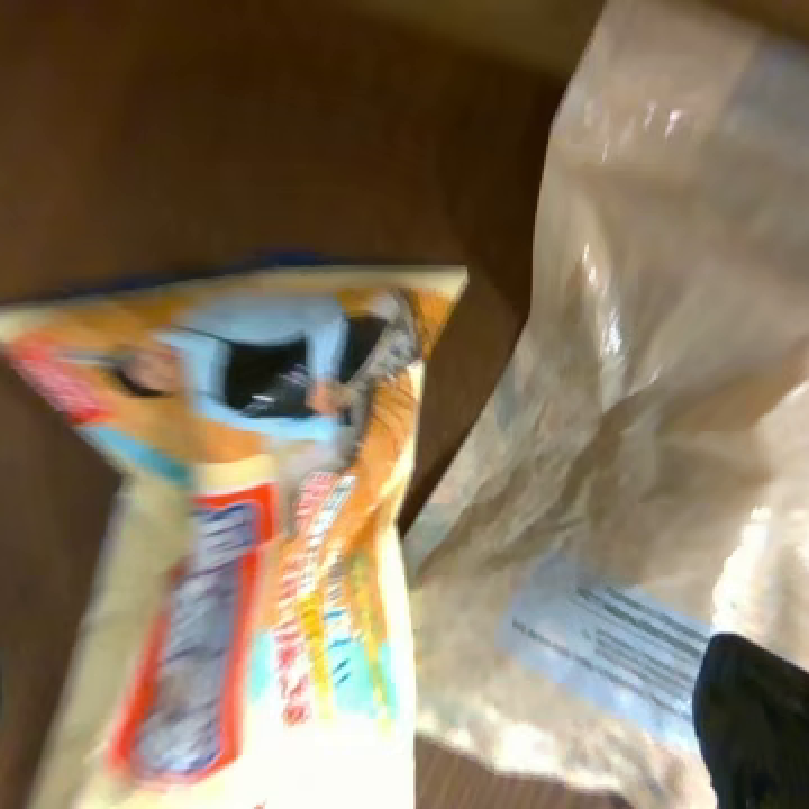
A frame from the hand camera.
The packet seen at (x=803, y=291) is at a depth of 19.2 cm.
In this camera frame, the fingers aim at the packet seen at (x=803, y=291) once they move up.
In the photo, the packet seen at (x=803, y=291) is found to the right of the gripper.
